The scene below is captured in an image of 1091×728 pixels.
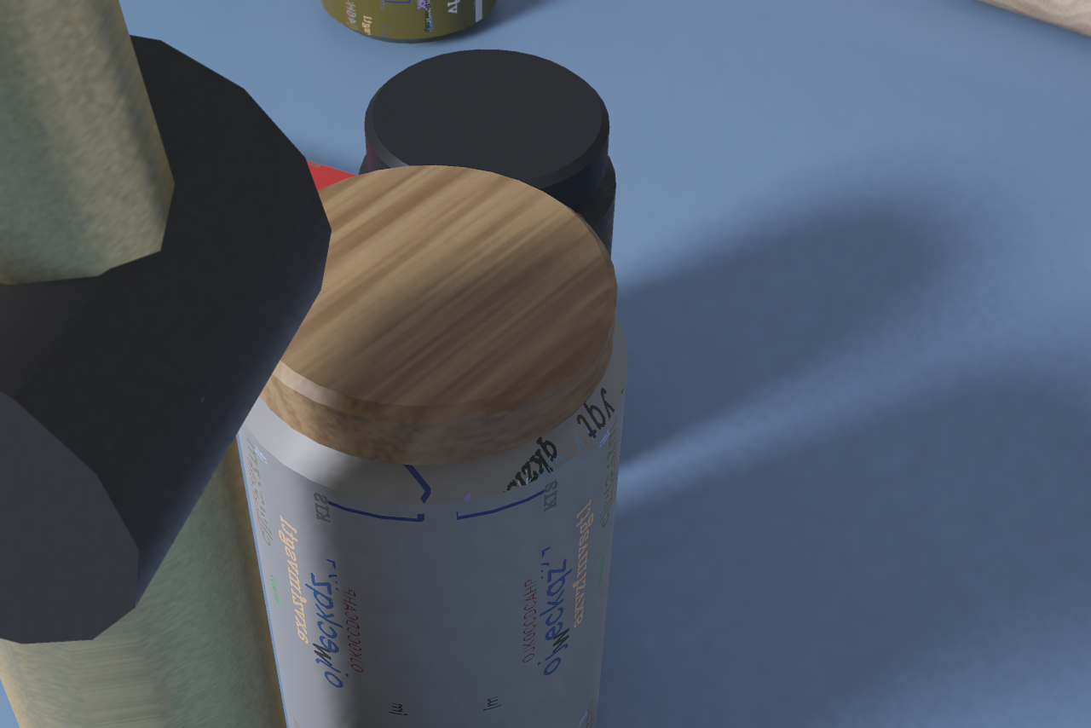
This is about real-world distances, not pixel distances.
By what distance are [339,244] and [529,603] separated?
0.080 m

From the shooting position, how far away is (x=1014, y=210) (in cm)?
54.2

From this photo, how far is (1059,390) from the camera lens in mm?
478

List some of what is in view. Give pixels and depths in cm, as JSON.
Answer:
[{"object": "jar", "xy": [443, 460], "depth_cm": 26.8}]

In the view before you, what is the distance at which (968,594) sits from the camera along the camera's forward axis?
420mm

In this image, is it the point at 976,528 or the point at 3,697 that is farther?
the point at 976,528

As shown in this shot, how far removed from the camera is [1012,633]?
1.349ft

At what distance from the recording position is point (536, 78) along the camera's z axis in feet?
1.276

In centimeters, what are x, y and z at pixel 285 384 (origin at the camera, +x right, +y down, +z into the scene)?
(-4.6, 0.4, 26.7)

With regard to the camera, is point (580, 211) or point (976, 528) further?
point (976, 528)

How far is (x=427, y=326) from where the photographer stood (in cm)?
27.5

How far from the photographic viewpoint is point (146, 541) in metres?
0.175

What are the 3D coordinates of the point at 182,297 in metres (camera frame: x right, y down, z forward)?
(-0.043, -0.008, 0.182)

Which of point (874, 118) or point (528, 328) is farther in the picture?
point (874, 118)

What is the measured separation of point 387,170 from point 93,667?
0.127 meters

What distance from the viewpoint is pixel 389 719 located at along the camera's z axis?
1.057 feet

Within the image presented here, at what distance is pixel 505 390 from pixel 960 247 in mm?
305

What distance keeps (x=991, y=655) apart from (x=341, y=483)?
8.35 inches
